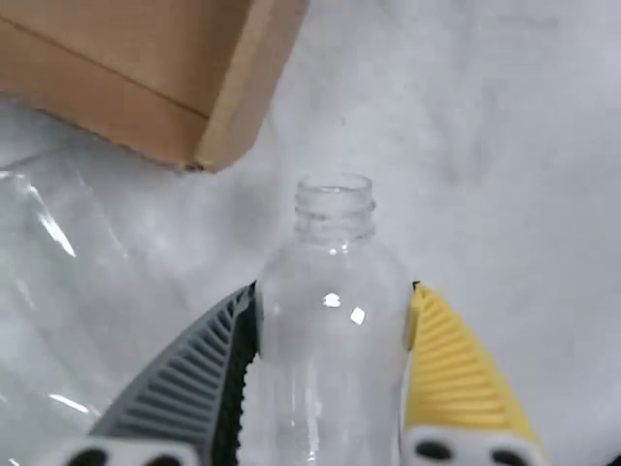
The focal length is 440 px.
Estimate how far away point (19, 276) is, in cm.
16.8
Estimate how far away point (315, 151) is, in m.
0.15
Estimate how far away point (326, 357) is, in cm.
11.5
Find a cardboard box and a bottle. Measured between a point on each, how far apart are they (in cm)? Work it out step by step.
Cardboard box: at (171, 78), depth ≈ 14.1 cm
Bottle: at (335, 293), depth ≈ 11.4 cm
Gap across the image ≈ 8.3 cm
Depth gap = 14.1 − 11.4 = 2.7 cm
Total distance = √(gap across the image² + depth gap²) = √(8.3² + 2.7²) = 8.7 cm
